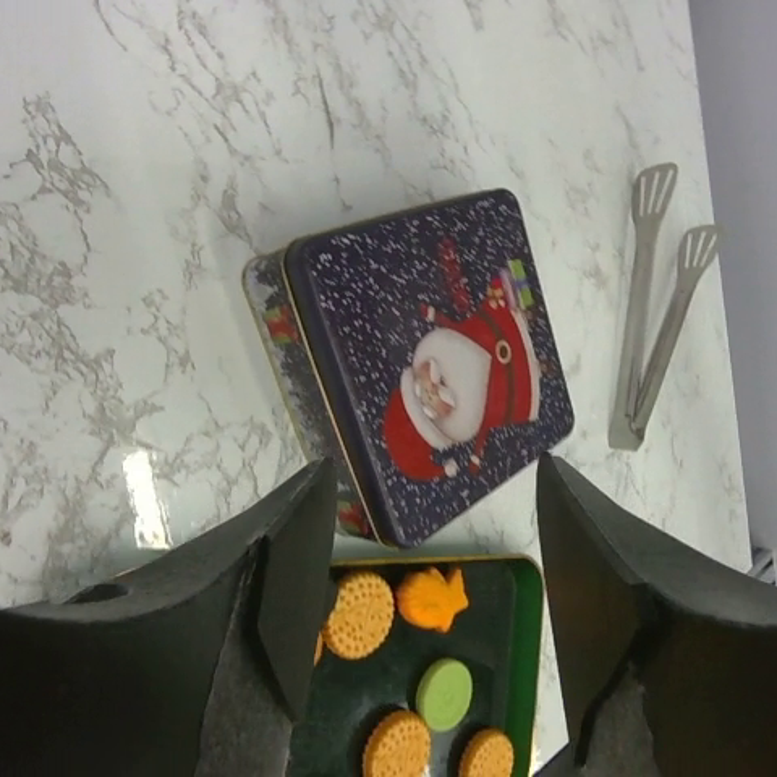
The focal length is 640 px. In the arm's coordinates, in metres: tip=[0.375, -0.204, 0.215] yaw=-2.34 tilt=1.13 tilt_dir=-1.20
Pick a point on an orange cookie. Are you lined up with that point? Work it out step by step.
Orange cookie: pixel (395, 751)
Spot straight below the gripper: (151, 459)
Offset right in the image ≈ 0.143 m
Offset up in the image ≈ -0.178 m
Image right, in the arm's axes = (cos(yaw), sin(yaw)) = (cos(-2.34), sin(-2.34)) = (-0.696, -0.718)
Image up, in the arm's axes = (-sin(yaw), cos(yaw)) = (0.718, -0.696)
Move = offset right · image right + offset up · image up = 0.143 · (-0.696, -0.718) + (-0.178) · (0.718, -0.696) = (-0.227, 0.021) m
Goal = tip + move = (0.375, -0.204) + (-0.227, 0.021) = (0.148, -0.183) m
Length of the move = √((-0.227)² + 0.021²) = 0.228 m
Lined up (within 0.02 m)? 0.228 ≥ 0.02, so no
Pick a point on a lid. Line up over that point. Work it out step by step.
Lid: pixel (421, 308)
Spot straight below the gripper: (151, 459)
Offset right in the image ≈ 0.114 m
Offset up in the image ≈ 0.079 m
Image right, in the arm's axes = (cos(yaw), sin(yaw)) = (cos(-2.34), sin(-2.34)) = (-0.696, -0.718)
Image up, in the arm's axes = (-sin(yaw), cos(yaw)) = (0.718, -0.696)
Move = offset right · image right + offset up · image up = 0.114 · (-0.696, -0.718) + 0.079 · (0.718, -0.696) = (-0.023, -0.137) m
Goal = tip + move = (0.375, -0.204) + (-0.023, -0.137) = (0.352, -0.341) m
Length of the move = √((-0.023)² + (-0.137)²) = 0.139 m
Lined up before the move (within 0.02 m)? 0.139 ≥ 0.02, so no
